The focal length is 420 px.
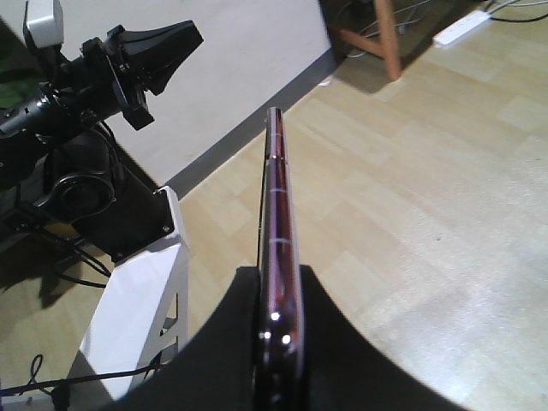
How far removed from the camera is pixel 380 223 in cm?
134.2

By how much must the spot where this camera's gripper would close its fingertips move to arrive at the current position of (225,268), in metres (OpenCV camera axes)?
(-0.164, 0.231, 1.333)

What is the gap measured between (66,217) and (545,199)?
48.84 inches

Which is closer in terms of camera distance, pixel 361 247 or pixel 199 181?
pixel 361 247

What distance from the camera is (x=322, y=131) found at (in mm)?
1670

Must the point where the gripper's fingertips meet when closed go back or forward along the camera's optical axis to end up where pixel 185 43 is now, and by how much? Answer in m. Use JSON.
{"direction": "forward", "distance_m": 0.303}

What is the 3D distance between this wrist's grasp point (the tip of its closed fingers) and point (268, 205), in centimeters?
2.7

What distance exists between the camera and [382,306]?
1189mm

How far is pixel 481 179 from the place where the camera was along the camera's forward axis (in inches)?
51.49

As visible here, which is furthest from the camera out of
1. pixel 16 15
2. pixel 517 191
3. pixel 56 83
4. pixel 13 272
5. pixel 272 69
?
pixel 13 272

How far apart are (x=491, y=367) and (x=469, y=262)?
27.7 cm

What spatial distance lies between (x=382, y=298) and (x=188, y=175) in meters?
0.893

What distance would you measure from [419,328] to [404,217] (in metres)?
0.348

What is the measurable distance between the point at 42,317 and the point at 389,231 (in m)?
1.335

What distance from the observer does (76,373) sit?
484 millimetres

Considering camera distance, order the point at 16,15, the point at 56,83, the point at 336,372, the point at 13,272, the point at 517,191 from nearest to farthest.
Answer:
the point at 336,372
the point at 56,83
the point at 16,15
the point at 517,191
the point at 13,272

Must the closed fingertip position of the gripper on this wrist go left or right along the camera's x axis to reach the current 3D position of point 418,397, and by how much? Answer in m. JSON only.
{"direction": "right", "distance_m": 0.021}

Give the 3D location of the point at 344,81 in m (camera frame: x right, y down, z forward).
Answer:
(0.301, -0.470, 1.793)

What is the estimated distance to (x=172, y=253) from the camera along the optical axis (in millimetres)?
544

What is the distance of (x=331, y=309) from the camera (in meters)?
0.091

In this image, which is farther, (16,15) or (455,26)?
(455,26)

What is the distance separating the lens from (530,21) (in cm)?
161.8

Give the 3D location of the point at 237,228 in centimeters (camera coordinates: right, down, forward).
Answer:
(-13.1, 13.0, 153.9)

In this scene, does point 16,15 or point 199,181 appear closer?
point 16,15

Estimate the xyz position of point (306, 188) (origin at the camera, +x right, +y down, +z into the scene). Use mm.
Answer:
(118, -14, 1530)

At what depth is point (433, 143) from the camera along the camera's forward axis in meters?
1.449

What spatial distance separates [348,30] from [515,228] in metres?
1.069
